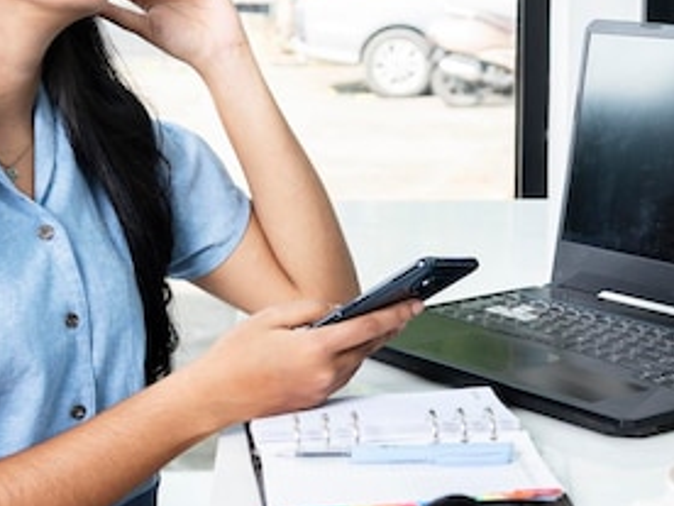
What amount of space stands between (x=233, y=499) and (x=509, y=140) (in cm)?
221

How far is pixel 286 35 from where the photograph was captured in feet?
10.7

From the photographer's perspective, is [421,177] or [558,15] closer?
[558,15]

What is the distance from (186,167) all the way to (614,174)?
40 cm

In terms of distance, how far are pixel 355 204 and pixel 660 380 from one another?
53.4 inches

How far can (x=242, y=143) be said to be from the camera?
1658 millimetres

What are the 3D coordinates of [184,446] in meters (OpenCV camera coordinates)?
(-0.11, 0.14, 1.24)

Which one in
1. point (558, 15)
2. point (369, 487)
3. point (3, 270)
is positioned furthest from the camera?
point (558, 15)

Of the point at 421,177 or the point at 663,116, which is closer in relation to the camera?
the point at 663,116

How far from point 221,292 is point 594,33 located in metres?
0.44

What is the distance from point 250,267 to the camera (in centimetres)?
161

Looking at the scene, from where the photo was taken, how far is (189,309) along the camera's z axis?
10.7 ft

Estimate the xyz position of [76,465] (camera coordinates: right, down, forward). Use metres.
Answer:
(-0.18, 0.15, 1.20)

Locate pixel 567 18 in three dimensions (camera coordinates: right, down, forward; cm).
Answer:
(33, -34, 242)

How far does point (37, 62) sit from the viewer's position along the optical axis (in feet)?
4.75

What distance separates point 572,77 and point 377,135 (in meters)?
0.83

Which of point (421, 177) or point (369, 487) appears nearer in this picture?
point (369, 487)

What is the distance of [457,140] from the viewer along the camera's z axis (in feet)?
10.8

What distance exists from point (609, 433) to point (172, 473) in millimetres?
2000

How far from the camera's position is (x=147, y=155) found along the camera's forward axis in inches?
60.0

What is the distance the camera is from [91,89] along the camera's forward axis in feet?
4.97

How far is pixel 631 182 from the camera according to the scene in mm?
1570

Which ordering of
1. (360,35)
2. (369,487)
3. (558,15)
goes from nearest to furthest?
(369,487)
(558,15)
(360,35)
